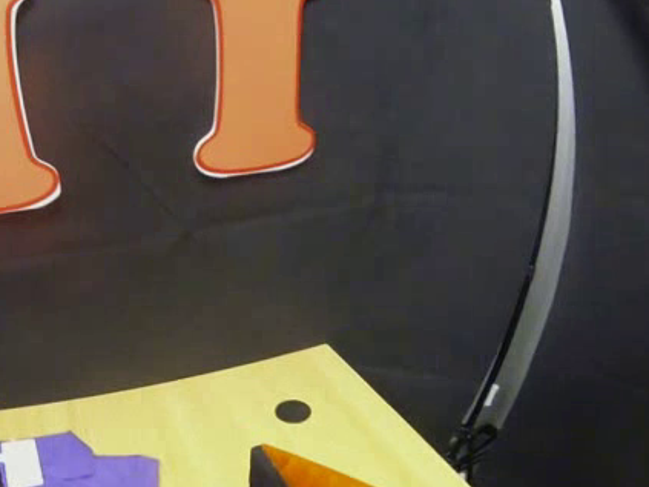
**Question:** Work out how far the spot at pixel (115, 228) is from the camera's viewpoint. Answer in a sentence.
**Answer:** From the look of it, the spot at pixel (115, 228) is 53.3 cm from the camera.

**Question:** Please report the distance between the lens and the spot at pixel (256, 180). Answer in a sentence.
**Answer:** The range from the camera to the spot at pixel (256, 180) is 60.8 cm.

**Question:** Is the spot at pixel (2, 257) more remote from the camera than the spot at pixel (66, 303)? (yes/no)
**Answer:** no

